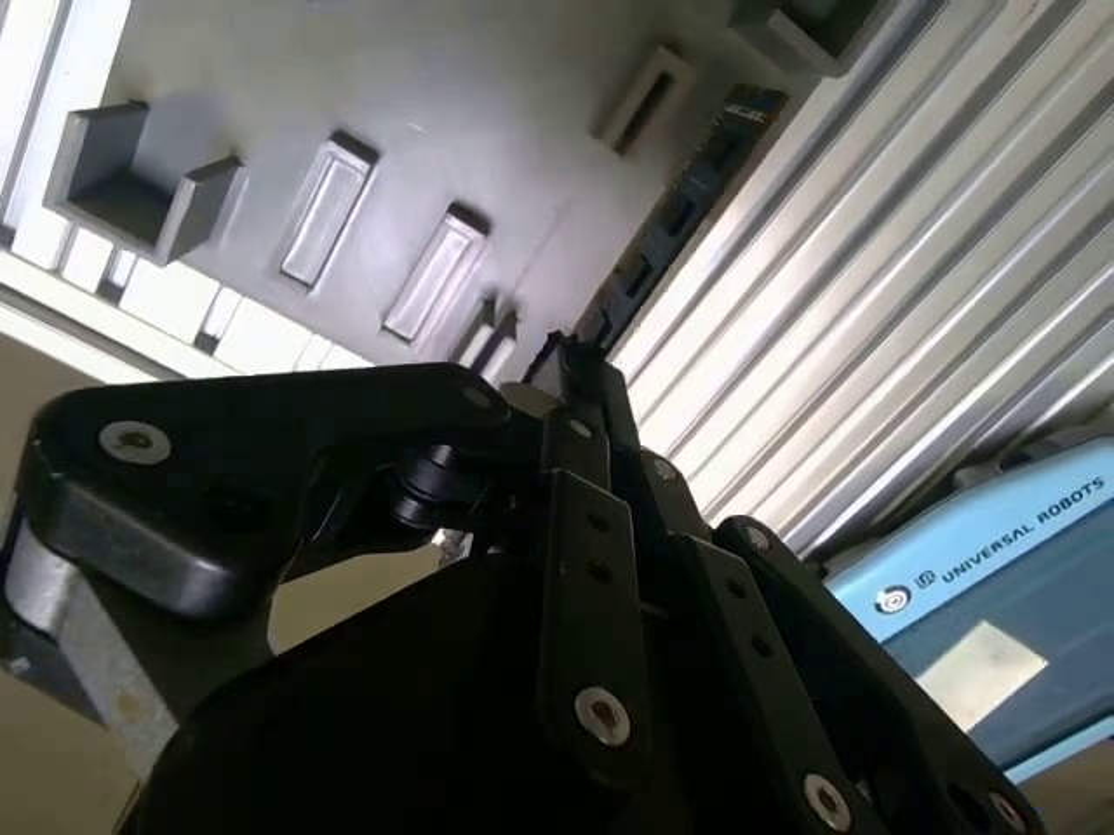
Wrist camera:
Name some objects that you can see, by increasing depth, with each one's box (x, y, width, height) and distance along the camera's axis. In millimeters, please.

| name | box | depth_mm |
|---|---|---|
| gray open box | [45, 103, 197, 163] | 227 |
| silver metal bar | [280, 132, 98, 157] | 242 |
| silver metal bar | [385, 205, 101, 138] | 259 |

